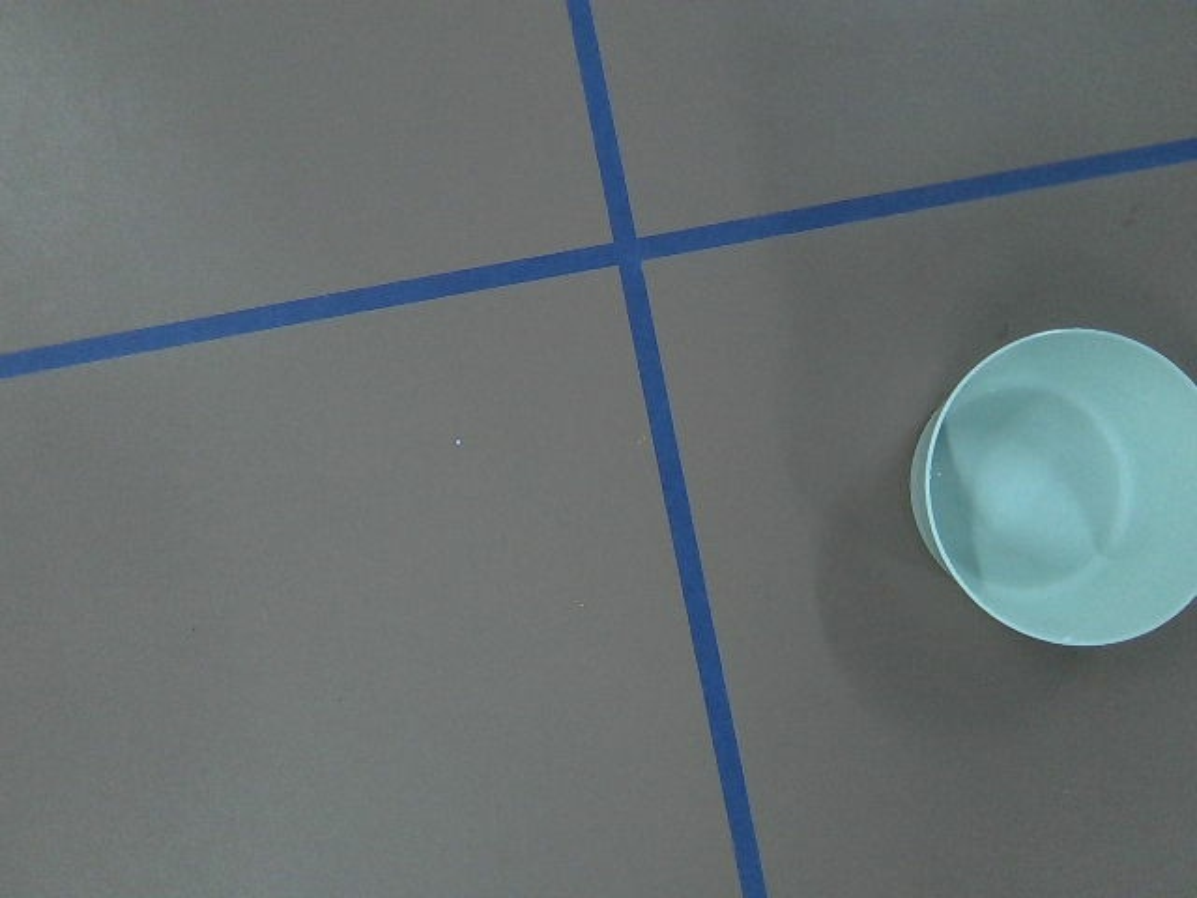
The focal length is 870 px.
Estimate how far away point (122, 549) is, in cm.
36.7
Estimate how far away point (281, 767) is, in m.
0.367
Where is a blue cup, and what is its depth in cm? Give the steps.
Location: (1053, 472)
Opposite edges: (1053, 332), (1053, 642)
Size in pixels = 642 - 332 = 310 px
Actual size: about 12.6 cm
Distance = focal length * actual size / size in pixels = 870 * 12.6 / 310 = 35.4 cm
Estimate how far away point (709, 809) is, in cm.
37.3
